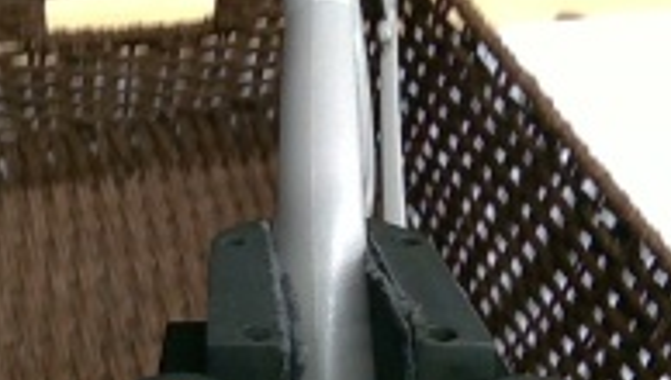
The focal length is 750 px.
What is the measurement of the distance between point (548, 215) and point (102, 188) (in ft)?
0.677

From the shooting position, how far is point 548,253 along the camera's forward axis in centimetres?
31.8

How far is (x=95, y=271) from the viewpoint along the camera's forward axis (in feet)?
1.081

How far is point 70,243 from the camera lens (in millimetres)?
335

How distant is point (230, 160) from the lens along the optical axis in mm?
401

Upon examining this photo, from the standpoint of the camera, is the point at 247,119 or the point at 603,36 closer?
the point at 247,119

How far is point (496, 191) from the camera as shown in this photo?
34.1cm

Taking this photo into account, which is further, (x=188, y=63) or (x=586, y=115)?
(x=586, y=115)

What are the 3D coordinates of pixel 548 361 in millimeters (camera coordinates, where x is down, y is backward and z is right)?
(73, -325, 89)

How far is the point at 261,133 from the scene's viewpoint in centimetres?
42.2

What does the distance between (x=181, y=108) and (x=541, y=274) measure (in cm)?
20.1

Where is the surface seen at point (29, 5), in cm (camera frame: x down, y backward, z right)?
(-7.9, -31.1, -13.0)

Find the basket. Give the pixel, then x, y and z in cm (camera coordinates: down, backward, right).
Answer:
(36, 198), at (0.4, -34.6, -14.3)

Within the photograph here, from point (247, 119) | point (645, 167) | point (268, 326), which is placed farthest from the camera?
point (645, 167)

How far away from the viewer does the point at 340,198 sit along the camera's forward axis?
103 millimetres

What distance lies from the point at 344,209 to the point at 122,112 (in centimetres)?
30.5

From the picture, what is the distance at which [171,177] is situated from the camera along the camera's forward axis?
380mm

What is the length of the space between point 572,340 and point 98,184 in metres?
0.228
